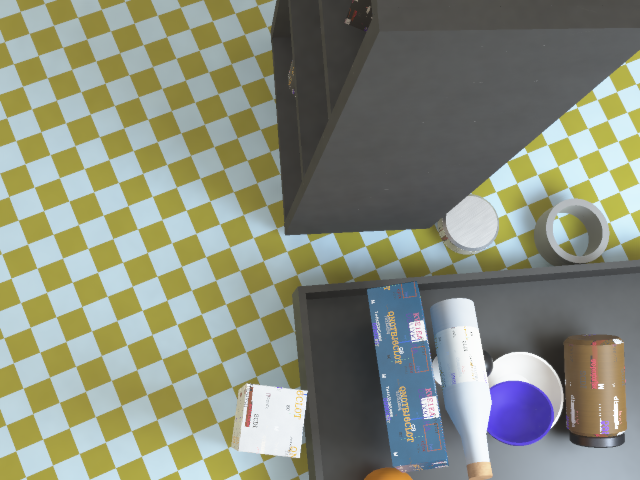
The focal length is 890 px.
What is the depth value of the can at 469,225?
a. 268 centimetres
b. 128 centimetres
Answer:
b
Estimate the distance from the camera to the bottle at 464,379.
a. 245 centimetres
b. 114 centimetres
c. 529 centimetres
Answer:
b
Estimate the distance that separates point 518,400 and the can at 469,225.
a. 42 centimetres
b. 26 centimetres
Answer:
b
